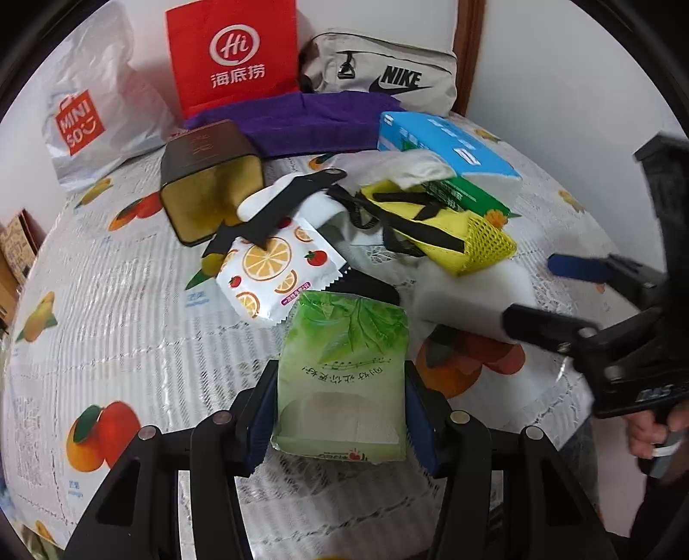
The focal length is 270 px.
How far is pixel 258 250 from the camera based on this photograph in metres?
0.148

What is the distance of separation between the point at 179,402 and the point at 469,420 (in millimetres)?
142

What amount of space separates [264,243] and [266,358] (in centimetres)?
6.6

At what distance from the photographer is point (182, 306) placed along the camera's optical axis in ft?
0.511

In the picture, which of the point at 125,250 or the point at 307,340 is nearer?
the point at 307,340

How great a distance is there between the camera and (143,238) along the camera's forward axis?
0.195 metres

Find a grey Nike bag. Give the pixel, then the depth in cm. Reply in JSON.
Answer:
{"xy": [387, 73], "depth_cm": 36.5}

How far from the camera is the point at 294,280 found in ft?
0.468

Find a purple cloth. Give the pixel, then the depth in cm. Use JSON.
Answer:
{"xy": [310, 116], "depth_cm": 36.1}

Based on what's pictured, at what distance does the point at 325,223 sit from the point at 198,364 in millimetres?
112

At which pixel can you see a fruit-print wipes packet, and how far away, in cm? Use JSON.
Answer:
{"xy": [275, 271], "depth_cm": 14.5}

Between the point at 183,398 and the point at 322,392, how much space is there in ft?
0.288

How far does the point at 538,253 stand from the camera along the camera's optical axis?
20.5 centimetres

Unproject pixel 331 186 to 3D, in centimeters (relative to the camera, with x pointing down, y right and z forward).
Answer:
(-7.2, -0.5, 15.9)

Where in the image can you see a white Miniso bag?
[90,120]

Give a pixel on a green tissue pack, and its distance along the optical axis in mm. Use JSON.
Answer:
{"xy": [344, 366], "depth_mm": 103}

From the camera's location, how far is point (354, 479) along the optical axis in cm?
10.6

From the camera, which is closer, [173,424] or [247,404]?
[247,404]

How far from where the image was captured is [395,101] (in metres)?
0.384

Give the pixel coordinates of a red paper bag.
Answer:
[234, 57]

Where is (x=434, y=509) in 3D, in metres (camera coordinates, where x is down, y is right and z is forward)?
(0.105, 0.047, 0.095)

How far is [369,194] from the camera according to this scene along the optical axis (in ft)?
0.536

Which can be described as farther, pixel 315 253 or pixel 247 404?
pixel 315 253
